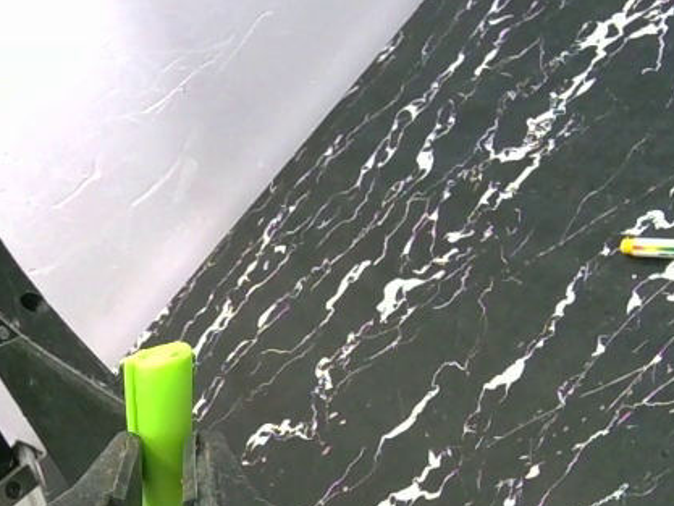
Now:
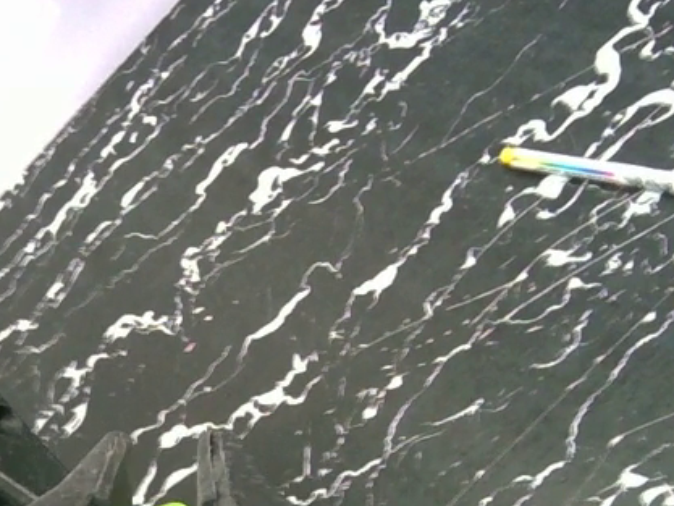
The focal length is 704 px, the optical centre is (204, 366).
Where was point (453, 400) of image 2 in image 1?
[596, 486]
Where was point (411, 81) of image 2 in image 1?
[524, 189]
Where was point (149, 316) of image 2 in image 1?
[286, 423]
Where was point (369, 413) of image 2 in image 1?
[508, 503]
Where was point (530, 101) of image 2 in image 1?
[646, 193]
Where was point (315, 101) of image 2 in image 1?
[433, 216]
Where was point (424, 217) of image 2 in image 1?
[548, 311]
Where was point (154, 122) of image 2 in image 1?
[284, 250]
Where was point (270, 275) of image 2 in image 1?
[400, 378]
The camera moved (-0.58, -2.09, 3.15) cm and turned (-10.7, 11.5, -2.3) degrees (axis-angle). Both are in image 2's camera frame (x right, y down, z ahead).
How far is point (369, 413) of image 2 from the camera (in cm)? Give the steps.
Match in image 1: (508, 503)
Lens distortion: small
Without the rotation = (508, 503) rotated by (10.7, -11.5, 2.3) degrees = (345, 374)
Parallax in y = 374 − 413 = -39 px
Pixels from centre = 374 − 366 = 8 px
Depth = (focal length × move down − pixels from centre × move ahead) / parallax = (704 × (-2.09) − 8 × 3.15) / (-39) = (-1471.36 − 25.2) / (-39) = -1496.56 / (-39) = 38.4 cm
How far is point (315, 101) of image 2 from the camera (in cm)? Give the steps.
Match in image 1: (433, 216)
Lens distortion: small
Without the rotation = (433, 216) rotated by (10.7, -11.5, 2.3) degrees = (301, 88)
Parallax in x = 301 − 315 = -14 px
Pixels from centre = 301 − 204 = 97 px
Depth = (focal length × move right − pixels from centre × move ahead) / parallax = (704 × (-0.58) − 97 × 3.15) / (-14) = (-408.32 − 305.55) / (-14) = -713.87 / (-14) = 51.0 cm
